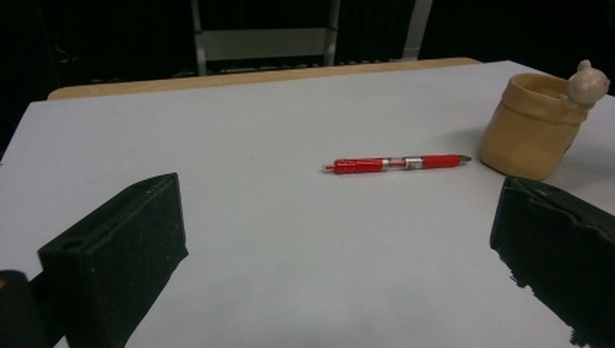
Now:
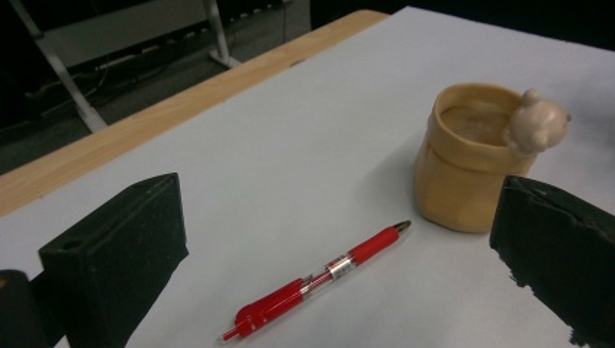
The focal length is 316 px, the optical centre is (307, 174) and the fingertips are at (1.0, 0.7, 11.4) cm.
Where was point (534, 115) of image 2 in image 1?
[584, 76]
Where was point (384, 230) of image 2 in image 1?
[449, 155]
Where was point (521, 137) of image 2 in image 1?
[571, 90]
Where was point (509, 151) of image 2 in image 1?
[561, 102]
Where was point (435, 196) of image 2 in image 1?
[495, 140]
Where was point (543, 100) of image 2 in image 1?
[592, 68]
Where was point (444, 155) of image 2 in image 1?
[509, 103]
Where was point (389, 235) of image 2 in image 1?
[453, 159]
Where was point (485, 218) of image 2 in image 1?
[531, 162]
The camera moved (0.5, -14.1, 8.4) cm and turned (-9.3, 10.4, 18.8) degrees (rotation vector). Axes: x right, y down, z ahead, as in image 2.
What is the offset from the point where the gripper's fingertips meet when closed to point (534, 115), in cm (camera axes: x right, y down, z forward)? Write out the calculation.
Match in image 1: (584, 76)
Lens distortion: small
Without the rotation = (584, 76) rotated by (9.3, -10.4, -18.8) degrees = (464, -41)
Disparity in y = -41 - 115 = -156 px
Pixels from centre = -41 - 174 = -215 px
Depth = (focal length * move down - pixels from centre * move ahead) / disparity = (316 * (-14.1) - (-215) * 8.4) / (-156) = (-4455.6 - (-1806)) / (-156) = -2649.6 / (-156) = 17.0 cm
Right of the camera = (x - centre x) * depth / focal length = (534 - 307) * 17.0 / 316 = 12.2 cm
Down from the camera = (y - centre y) * depth / focal length = (115 - 174) * 17.0 / 316 = -3.2 cm
From the fingertips = (right, down, depth) - fingertips = (12.2, -3.2, 17.0) - (1.0, 0.7, 11.4) = (11.2, -3.9, 5.6) cm
If I closed now, would that point be between the fingertips? no
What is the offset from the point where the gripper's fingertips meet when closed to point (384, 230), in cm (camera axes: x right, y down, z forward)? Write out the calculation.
Match in image 1: (449, 155)
Lens distortion: small
Without the rotation = (449, 155) rotated by (9.3, -10.4, -18.8) degrees = (368, 71)
Disparity in y = 71 - 230 = -159 px
Pixels from centre = 71 - 174 = -103 px
Depth = (focal length * move down - pixels from centre * move ahead) / disparity = (316 * (-14.1) - (-103) * 8.4) / (-159) = (-4455.6 - (-865.2)) / (-159) = -3590.4 / (-159) = 22.6 cm
Right of the camera = (x - centre x) * depth / focal length = (384 - 307) * 22.6 / 316 = 5.5 cm
Down from the camera = (y - centre y) * depth / focal length = (230 - 174) * 22.6 / 316 = 4.0 cm
From the fingertips = (right, down, depth) - fingertips = (5.5, 4.0, 22.6) - (1.0, 0.7, 11.4) = (4.5, 3.3, 11.2) cm
If I closed now, would that point be between the fingertips? no
